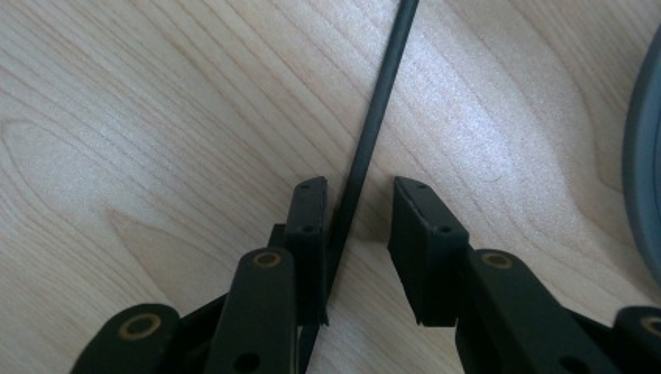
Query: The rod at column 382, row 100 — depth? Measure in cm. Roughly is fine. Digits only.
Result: 10
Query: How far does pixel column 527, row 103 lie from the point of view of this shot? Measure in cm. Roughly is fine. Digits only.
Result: 10
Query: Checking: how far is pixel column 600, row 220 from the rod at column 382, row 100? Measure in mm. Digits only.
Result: 81
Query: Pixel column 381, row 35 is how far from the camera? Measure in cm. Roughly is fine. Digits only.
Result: 10
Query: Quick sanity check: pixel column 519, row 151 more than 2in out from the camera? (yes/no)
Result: yes
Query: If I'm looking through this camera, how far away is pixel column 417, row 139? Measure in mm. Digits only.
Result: 105
